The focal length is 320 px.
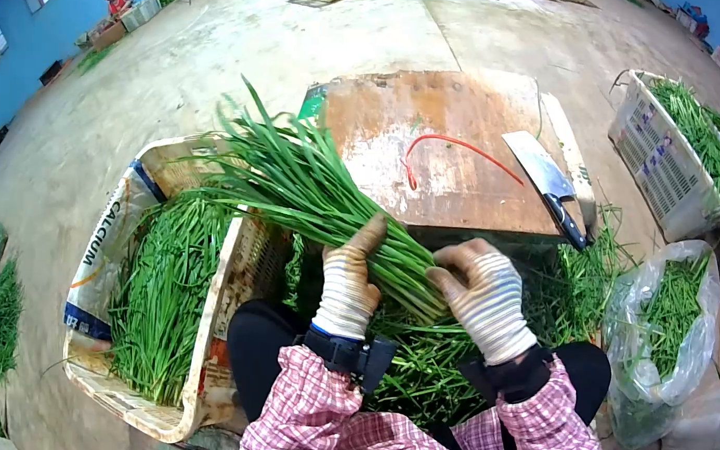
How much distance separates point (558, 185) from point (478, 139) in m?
0.183

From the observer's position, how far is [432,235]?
2.255 feet

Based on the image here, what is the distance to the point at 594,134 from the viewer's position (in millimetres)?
1146

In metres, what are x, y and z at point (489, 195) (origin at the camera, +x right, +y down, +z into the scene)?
(0.226, -0.056, 0.528)

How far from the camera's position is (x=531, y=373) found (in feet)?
0.905

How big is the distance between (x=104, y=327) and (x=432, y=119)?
0.964 meters

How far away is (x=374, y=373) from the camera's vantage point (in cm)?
34.2

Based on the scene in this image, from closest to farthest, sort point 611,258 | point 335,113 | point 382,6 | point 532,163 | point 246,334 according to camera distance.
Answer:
point 246,334 → point 532,163 → point 335,113 → point 611,258 → point 382,6

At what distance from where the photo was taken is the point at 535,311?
1.995 ft

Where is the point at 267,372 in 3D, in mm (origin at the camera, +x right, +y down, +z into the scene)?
(-142, 215, 426)

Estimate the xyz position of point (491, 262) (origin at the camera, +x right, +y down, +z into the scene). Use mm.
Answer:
(133, 36, 303)

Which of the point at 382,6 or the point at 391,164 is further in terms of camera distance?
the point at 382,6

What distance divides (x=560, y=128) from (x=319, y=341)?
2.266 feet

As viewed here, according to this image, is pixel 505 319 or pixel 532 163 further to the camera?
pixel 532 163

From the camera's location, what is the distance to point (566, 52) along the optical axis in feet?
4.981

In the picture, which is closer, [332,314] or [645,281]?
[332,314]

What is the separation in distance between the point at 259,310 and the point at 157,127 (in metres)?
1.542

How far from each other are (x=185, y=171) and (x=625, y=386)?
53.44 inches

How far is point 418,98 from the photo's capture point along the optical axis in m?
0.669

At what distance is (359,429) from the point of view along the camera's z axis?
414 mm

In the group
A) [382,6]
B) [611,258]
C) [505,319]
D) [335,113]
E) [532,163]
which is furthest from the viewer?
[382,6]

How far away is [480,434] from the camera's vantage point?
39.3cm

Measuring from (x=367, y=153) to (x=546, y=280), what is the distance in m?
0.530
